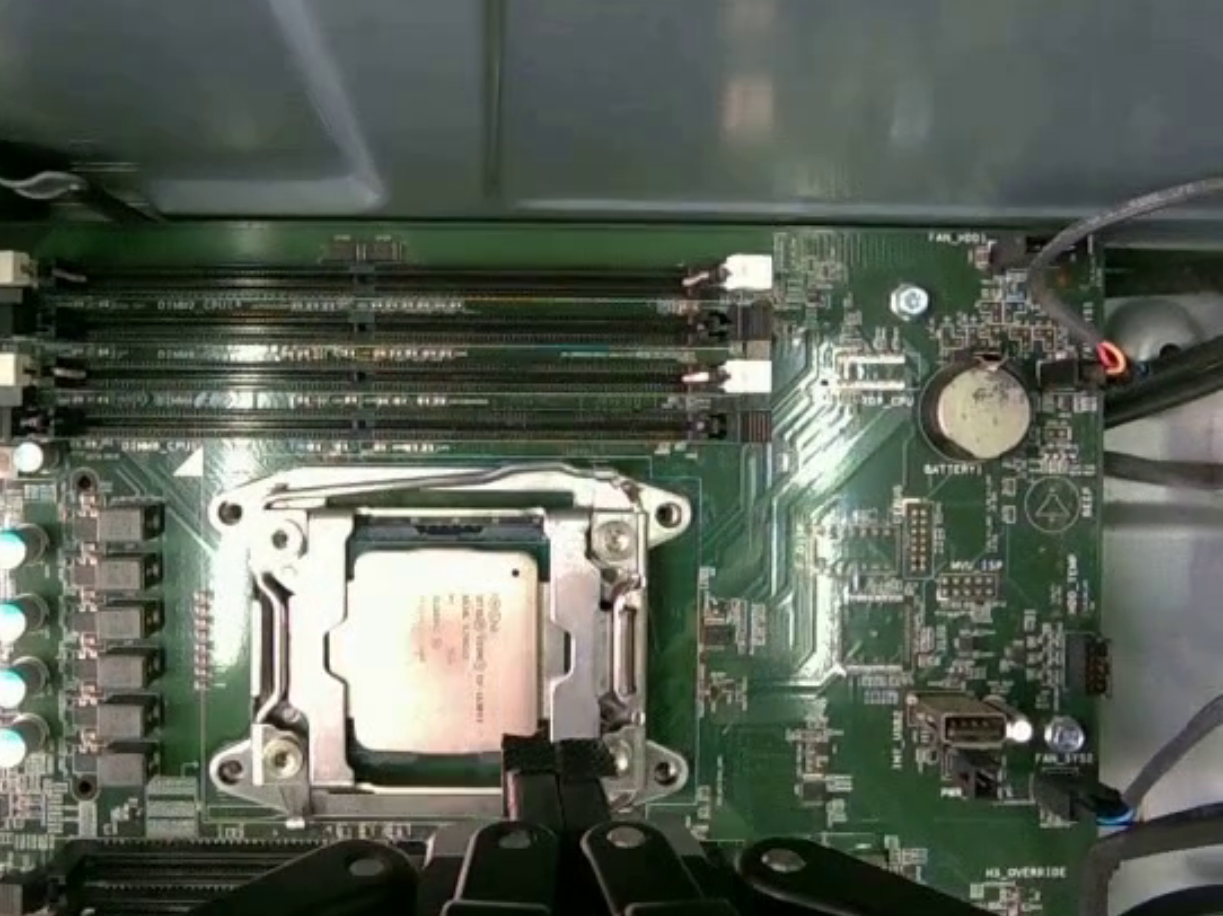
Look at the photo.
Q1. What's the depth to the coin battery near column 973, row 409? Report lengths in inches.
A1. approx. 7.4 inches

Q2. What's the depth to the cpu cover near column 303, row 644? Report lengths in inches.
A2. approx. 7.3 inches

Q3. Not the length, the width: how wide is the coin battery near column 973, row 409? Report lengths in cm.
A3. approx. 2.3 centimeters

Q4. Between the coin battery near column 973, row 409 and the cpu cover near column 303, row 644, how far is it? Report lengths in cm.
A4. approx. 14.9 centimeters

